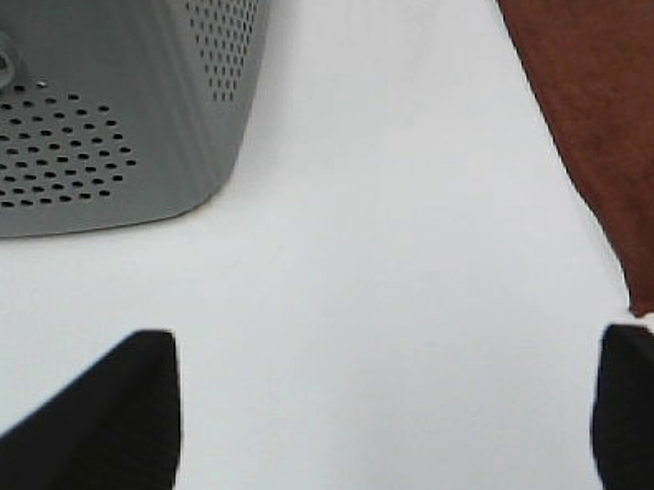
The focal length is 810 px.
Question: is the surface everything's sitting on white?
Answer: yes, it's white

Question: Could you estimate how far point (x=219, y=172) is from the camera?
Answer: 47.2 centimeters

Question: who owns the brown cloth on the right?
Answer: i can't tell who owns it from a photo.

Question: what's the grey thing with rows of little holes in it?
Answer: it looks like a plastic basket.

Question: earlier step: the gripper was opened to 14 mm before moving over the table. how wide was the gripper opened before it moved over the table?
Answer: it was opened to 14 mm.

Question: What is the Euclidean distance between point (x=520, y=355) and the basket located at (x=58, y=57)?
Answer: 25.3 centimeters

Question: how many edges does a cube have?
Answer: a cube has 12 edges.

